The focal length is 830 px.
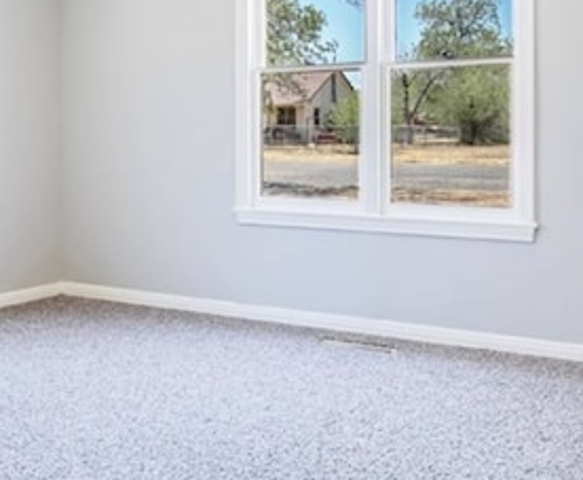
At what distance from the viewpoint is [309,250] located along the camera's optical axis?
484cm

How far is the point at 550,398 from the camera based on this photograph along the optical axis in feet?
12.0

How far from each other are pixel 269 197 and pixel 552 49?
1.78m

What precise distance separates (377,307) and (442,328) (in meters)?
0.36

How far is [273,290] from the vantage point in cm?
496

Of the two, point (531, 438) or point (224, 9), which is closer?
point (531, 438)

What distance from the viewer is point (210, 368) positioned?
3953 millimetres

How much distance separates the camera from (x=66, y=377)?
3731 mm

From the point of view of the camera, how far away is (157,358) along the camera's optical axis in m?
4.10

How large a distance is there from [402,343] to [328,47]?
1681 mm

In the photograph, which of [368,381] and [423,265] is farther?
[423,265]

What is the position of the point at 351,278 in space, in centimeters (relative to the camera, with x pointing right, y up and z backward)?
(32, -20, -475)

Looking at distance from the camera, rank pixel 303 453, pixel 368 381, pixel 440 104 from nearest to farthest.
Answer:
1. pixel 303 453
2. pixel 368 381
3. pixel 440 104

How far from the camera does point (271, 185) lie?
5.01 m

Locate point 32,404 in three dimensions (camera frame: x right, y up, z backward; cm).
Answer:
(-104, -65, -335)

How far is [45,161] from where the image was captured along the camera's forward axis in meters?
5.44

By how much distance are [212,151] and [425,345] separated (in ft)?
5.48

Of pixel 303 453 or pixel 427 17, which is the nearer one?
pixel 303 453

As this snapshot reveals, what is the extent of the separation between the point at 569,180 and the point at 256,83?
5.98 feet

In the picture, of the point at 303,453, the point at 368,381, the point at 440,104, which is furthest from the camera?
the point at 440,104

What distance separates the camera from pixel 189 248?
519cm

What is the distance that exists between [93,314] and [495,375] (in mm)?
2342

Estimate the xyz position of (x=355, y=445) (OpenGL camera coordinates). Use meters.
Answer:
(0.21, -0.70, -3.08)
